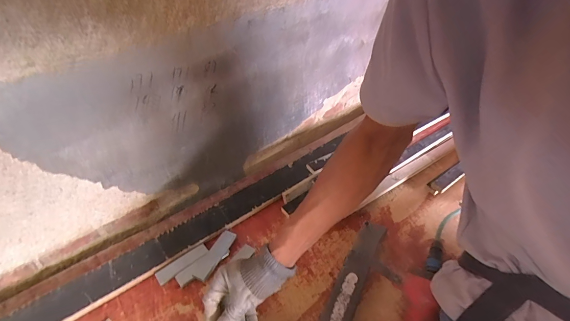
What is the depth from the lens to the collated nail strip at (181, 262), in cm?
57.9
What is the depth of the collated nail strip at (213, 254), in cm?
58.4
